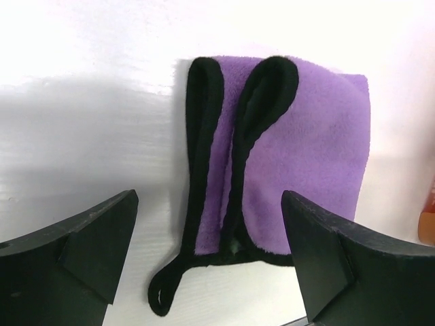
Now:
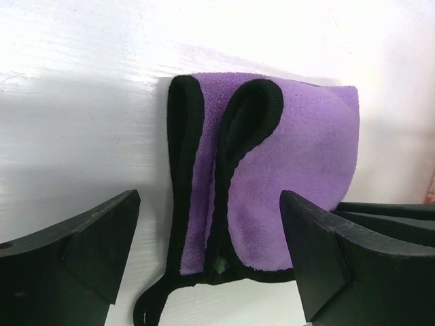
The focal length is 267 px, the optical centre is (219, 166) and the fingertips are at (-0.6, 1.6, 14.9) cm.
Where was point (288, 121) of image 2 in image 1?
[303, 98]
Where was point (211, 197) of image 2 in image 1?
[227, 178]
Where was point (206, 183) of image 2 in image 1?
[222, 165]
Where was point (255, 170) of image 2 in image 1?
[270, 154]
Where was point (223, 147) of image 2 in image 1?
[240, 126]
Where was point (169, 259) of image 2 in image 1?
[184, 238]
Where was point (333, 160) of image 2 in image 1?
[346, 145]
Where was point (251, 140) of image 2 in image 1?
[267, 119]
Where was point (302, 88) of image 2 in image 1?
[316, 67]
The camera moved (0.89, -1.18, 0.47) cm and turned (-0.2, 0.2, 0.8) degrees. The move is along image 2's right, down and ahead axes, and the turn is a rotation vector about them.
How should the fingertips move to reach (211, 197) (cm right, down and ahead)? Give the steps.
Match in image 1: (227, 178)
Lens distortion: small
Without the rotation = (227, 178) rotated by (0.2, -0.2, -0.8) degrees = (226, 177)
Parallax in y = 177 - 197 = -20 px
Pixels from centre = 177 - 166 = 11 px
Depth = (focal length * move down - pixels from centre * move ahead) / parallax = (267 * (-1.18) - 11 * 0.47) / (-20) = (-315.06 - 5.17) / (-20) = -320.23 / (-20) = 16.0 cm
Right of the camera = (x - centre x) * depth / focal length = (211 - 219) * 16.0 / 267 = -0.5 cm
Down from the camera = (y - centre y) * depth / focal length = (197 - 166) * 16.0 / 267 = 1.9 cm
Offset = (right, down, depth) - fingertips = (-0.5, 1.9, 16.0) - (-0.6, 1.6, 14.9) = (0.1, 0.3, 1.1) cm
Between the fingers? yes
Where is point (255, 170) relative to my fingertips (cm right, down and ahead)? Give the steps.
Match in image 1: (270, 154)
Lens distortion: small
Without the rotation = (270, 154) rotated by (0.2, -0.2, -0.8) degrees = (269, 152)
Parallax in y = 152 - 170 = -18 px
Pixels from centre = 152 - 166 = -14 px
Depth = (focal length * move down - pixels from centre * move ahead) / parallax = (267 * (-1.18) - (-14) * 0.47) / (-18) = (-315.06 - (-6.58)) / (-18) = -308.48 / (-18) = 17.1 cm
Right of the camera = (x - centre x) * depth / focal length = (255 - 219) * 17.1 / 267 = 2.3 cm
Down from the camera = (y - centre y) * depth / focal length = (170 - 166) * 17.1 / 267 = 0.3 cm
Offset = (right, down, depth) - fingertips = (2.3, 0.3, 17.1) - (-0.6, 1.6, 14.9) = (2.9, -1.3, 2.2) cm
Between the fingers? no
